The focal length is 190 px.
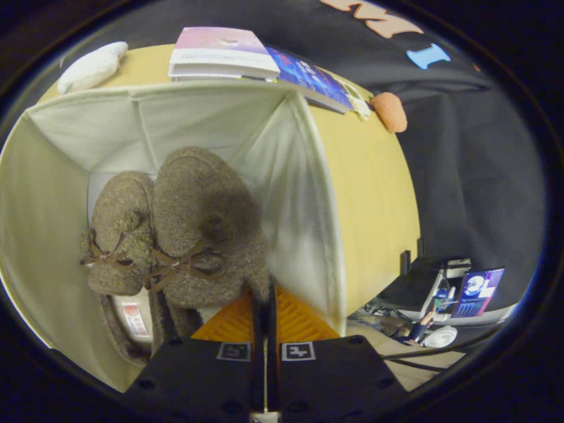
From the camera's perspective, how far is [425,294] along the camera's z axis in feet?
3.293

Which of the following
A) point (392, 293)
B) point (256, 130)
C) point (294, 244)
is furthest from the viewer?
point (392, 293)

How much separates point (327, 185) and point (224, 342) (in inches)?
3.94

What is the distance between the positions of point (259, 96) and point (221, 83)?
0.093ft

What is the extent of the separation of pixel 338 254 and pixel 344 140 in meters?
0.394

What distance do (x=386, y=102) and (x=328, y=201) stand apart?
28.32 inches

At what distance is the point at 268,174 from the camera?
146mm

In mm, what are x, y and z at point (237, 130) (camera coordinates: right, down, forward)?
(-35, -76, 140)

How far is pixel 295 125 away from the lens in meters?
0.112

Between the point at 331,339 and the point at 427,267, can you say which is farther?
the point at 427,267

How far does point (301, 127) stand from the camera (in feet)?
0.353

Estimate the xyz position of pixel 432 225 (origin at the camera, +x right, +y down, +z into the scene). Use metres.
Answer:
(0.981, 0.092, 0.964)

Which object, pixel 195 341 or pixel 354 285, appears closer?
pixel 195 341

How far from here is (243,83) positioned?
0.086 meters

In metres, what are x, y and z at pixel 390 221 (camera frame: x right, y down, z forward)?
(0.292, 0.027, 0.457)

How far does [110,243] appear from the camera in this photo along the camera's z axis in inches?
3.76

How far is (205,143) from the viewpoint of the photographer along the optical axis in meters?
0.147

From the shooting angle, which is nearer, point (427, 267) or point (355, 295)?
point (355, 295)

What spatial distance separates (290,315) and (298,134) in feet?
0.403

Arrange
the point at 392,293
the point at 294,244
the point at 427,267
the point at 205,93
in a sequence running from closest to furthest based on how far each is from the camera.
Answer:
the point at 205,93 < the point at 294,244 < the point at 427,267 < the point at 392,293

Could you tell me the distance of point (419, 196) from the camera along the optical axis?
3.242ft

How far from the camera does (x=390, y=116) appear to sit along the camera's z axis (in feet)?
1.747

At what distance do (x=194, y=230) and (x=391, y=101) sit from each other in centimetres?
77.5
